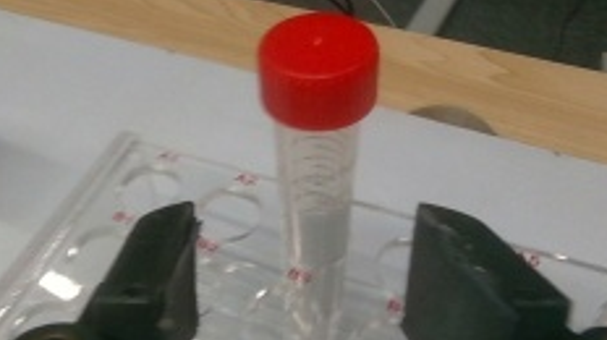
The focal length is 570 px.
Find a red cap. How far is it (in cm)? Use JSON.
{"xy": [320, 48], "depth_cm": 9.4}
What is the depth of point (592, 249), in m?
0.22
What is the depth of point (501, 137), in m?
0.29
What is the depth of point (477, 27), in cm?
136.9
